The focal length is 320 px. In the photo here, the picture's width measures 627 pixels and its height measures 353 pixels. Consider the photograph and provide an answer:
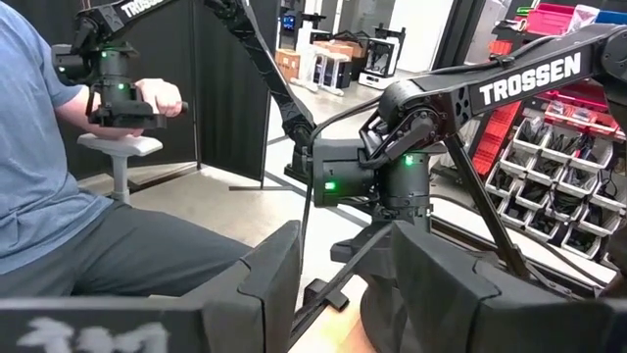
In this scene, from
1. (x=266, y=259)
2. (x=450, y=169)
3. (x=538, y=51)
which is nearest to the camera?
(x=266, y=259)

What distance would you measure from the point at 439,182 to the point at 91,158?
2.415m

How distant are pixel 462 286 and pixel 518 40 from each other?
252.1 centimetres

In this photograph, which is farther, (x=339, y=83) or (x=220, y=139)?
(x=339, y=83)

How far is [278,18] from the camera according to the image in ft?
5.502

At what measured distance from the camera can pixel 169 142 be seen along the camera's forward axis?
6.642 feet

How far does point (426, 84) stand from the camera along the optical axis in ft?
1.046

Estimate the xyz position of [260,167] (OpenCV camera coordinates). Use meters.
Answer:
(-0.357, -0.078, 2.102)

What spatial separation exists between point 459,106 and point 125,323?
339mm

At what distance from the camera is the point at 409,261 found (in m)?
0.089

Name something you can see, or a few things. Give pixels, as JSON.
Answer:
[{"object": "seated person", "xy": [59, 186]}]

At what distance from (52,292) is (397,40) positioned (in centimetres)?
544.5

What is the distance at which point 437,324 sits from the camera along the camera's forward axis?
0.243 feet

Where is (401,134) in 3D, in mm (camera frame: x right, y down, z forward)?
(88, -45, 323)

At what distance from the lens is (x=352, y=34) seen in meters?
4.952

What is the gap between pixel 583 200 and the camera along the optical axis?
5.755 feet

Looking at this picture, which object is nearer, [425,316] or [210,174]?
[425,316]

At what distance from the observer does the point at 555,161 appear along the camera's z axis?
1.817m
